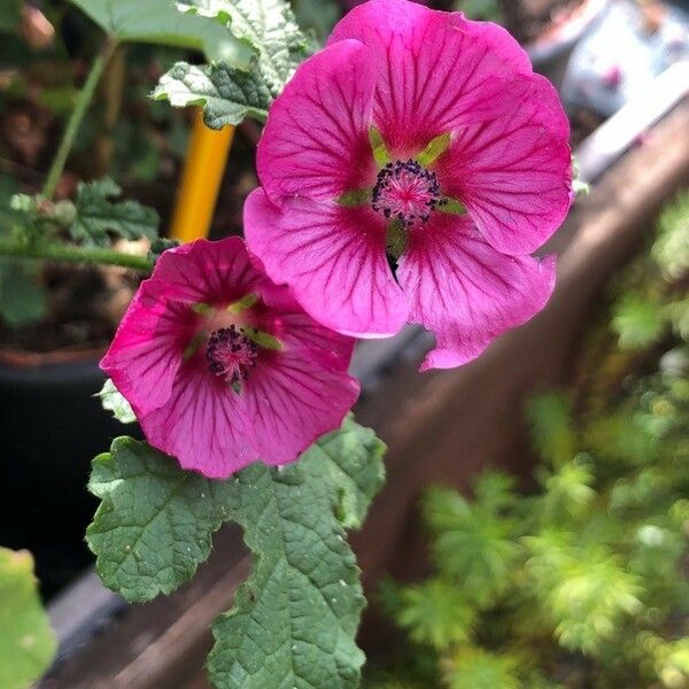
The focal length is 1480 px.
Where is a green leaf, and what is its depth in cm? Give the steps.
Pixel: (152, 519)
Endpoints: (148, 446), (154, 597)
Size in pixels = sqrt((154 - 148)**2 + (597 - 446)**2) = 151 px
Real size ~ 2.1 cm
Depth = focal length * real size / size in pixels = 1480 * 2.1 / 151 = 20.6 cm
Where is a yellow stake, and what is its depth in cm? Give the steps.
Pixel: (200, 180)
Endpoints: (186, 241), (201, 110)
Size in pixels = sqrt((201 - 186)**2 + (241 - 110)**2) = 132 px
Real size ~ 2.6 cm
Depth = focal length * real size / size in pixels = 1480 * 2.6 / 132 = 29.2 cm
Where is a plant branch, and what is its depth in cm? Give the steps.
Pixel: (78, 116)
Endpoints: (45, 196), (110, 36)
Size in pixels = sqrt((110 - 45)**2 + (196 - 36)**2) = 173 px
Real size ~ 3.0 cm
Depth = focal length * real size / size in pixels = 1480 * 3.0 / 173 = 25.7 cm
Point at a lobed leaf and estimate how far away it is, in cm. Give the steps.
Pixel: (216, 92)
Endpoints: (159, 83), (270, 101)
Size in pixels = sqrt((270 - 159)**2 + (101 - 83)**2) = 112 px
Real size ~ 1.5 cm
Depth = focal length * real size / size in pixels = 1480 * 1.5 / 112 = 19.8 cm
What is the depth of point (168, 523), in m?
0.204
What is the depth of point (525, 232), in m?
0.205
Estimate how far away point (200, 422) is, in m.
0.204
